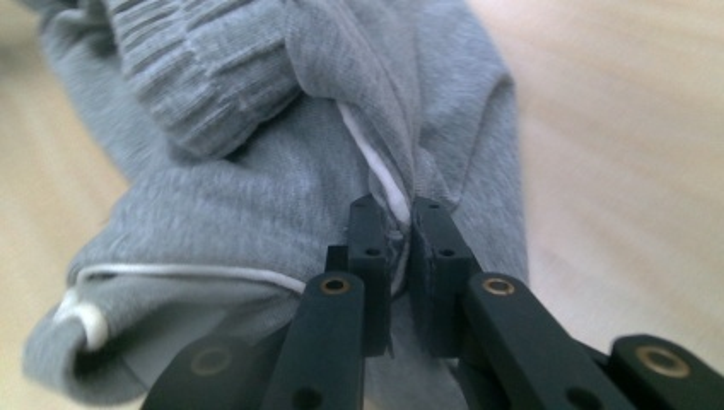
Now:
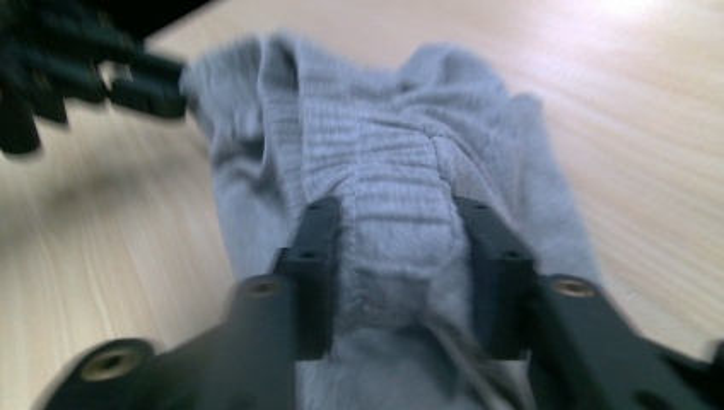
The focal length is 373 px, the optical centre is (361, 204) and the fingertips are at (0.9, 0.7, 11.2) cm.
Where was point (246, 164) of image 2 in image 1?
[71, 12]
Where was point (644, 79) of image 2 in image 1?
out of view
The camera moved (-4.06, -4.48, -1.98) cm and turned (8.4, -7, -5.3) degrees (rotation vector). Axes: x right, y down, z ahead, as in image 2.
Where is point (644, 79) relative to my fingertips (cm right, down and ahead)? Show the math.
Same point in image 1: out of view, so can't triangulate
Depth by eye ≈ 21.5 cm
Right of the camera ≈ 16.6 cm
Down from the camera ≈ -7.3 cm
Offset = (right, down, depth) - fingertips = (16.6, -7.3, 21.5) - (0.9, 0.7, 11.2) = (15.7, -8.0, 10.3) cm
Would closing now pinch that exact spot? no
